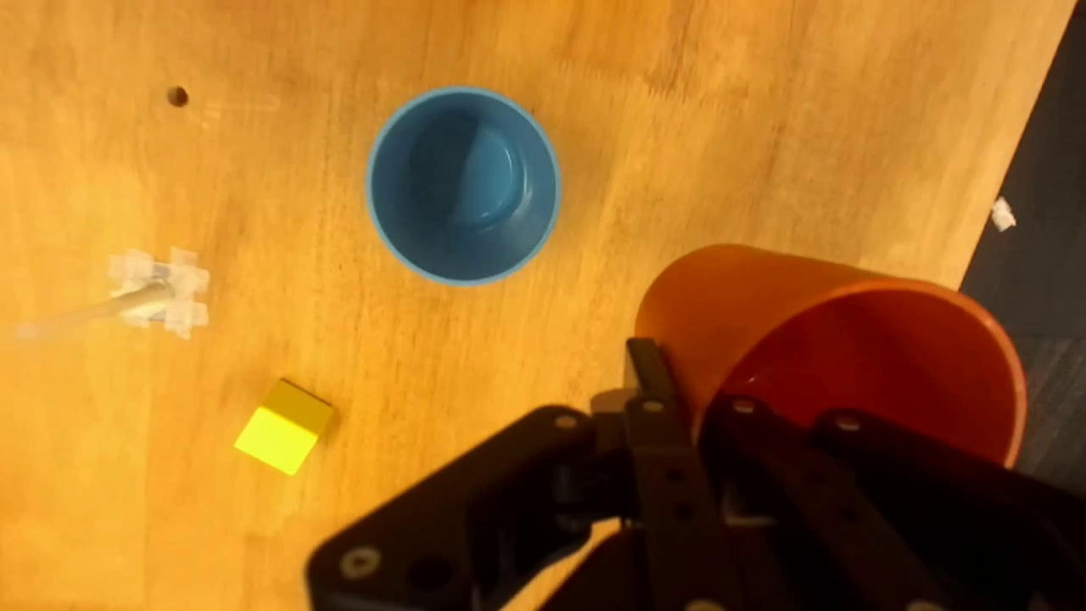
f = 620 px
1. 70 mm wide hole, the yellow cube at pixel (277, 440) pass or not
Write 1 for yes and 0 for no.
1
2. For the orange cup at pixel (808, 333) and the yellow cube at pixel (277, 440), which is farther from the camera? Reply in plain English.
The yellow cube is the more distant one.
